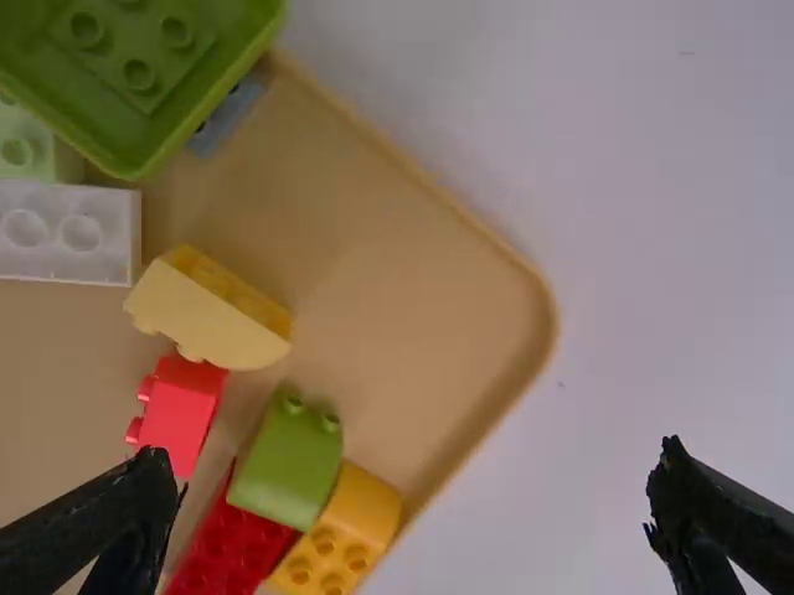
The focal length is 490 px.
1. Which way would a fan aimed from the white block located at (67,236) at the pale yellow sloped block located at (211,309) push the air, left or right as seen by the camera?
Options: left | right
right
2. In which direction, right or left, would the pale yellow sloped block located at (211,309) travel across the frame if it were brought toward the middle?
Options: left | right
right
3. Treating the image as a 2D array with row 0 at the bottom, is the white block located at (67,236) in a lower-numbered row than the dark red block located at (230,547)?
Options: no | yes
no
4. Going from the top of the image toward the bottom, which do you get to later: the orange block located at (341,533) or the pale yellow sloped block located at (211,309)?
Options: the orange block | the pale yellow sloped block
the orange block
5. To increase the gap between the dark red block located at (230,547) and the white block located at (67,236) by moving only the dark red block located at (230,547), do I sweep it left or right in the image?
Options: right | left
right
